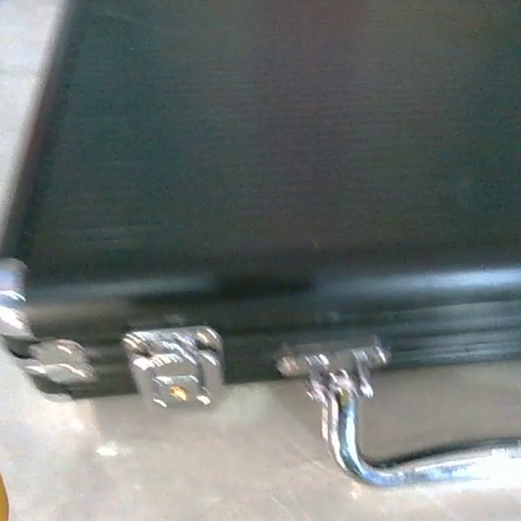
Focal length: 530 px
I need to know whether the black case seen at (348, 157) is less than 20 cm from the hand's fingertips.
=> Yes
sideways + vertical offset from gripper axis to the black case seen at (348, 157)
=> 2.8 cm right; 3.6 cm up
